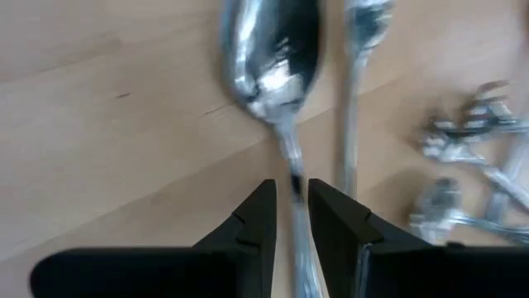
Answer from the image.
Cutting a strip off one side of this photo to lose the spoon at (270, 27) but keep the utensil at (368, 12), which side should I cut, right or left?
left
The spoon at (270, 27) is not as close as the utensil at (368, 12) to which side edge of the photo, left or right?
right
